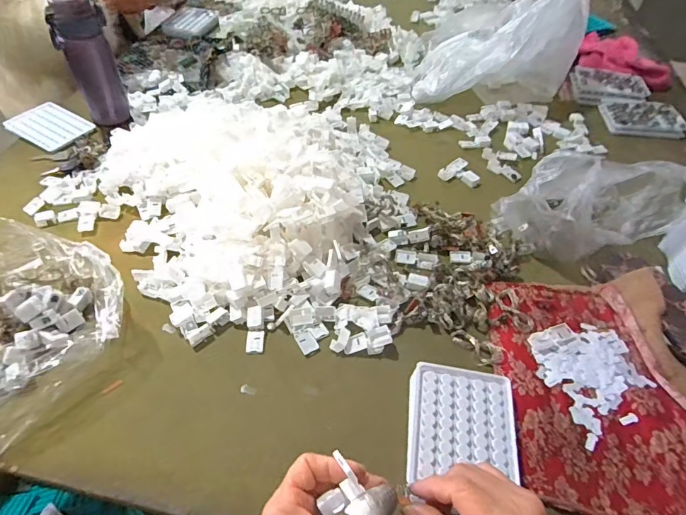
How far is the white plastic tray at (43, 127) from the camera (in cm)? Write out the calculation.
Edges: (2, 123), (95, 127)
Real size ≈ 16.6 cm
Size in pixels = √((95 − 2)² + (127 − 123)²) = 93 px
Focal length ≈ 440 px
Depth = focal length × real size ÷ size in pixels = 440 × 16.6 ÷ 93 = 78.5 cm
